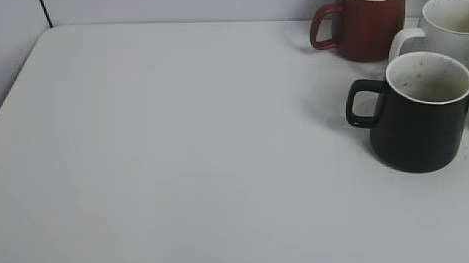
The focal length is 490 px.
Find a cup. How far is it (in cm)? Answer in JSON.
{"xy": [370, 5], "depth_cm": 56.3}
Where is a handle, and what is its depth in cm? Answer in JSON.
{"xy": [332, 8], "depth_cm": 58.2}
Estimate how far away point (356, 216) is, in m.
0.445
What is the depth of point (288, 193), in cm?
46.3
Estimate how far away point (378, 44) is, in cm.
59.8
